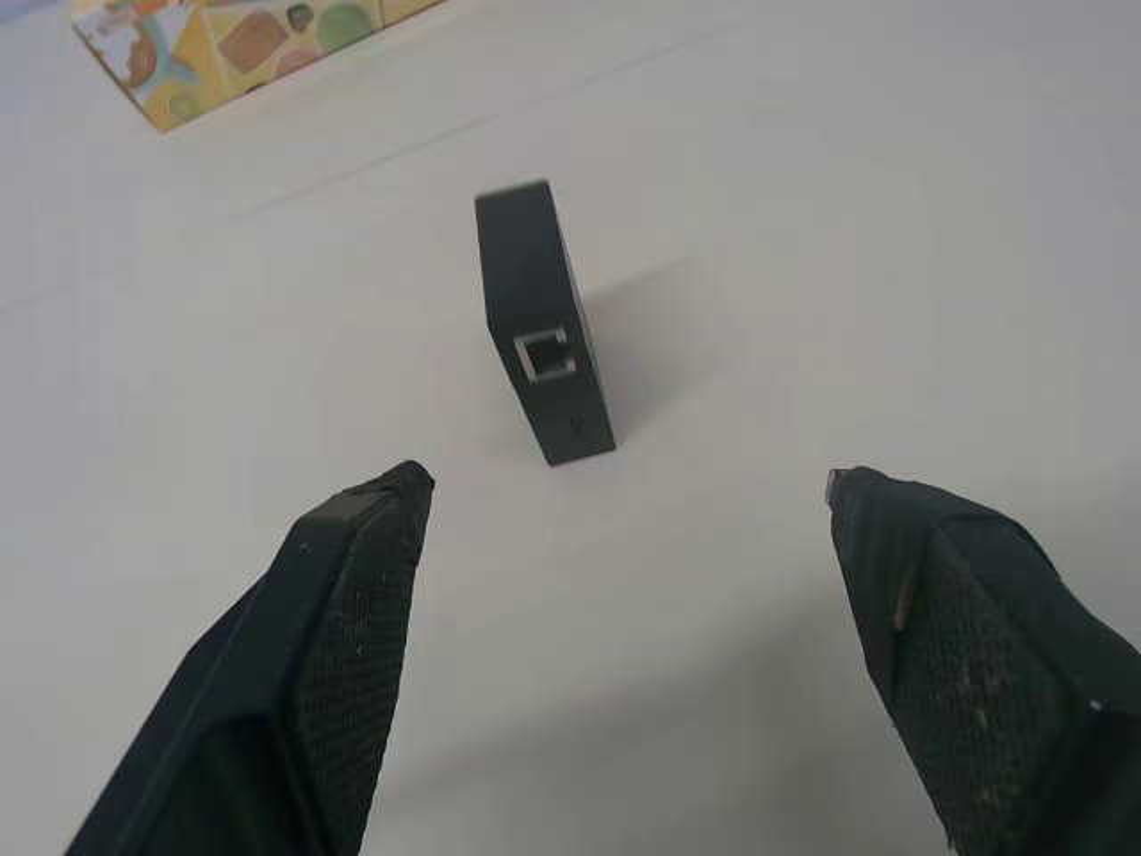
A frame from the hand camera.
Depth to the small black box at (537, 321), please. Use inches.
5.5in from the camera.
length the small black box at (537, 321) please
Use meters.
I'd put the small black box at (537, 321) at 0.064m.
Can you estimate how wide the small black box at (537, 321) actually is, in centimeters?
Looks like 1.8cm.
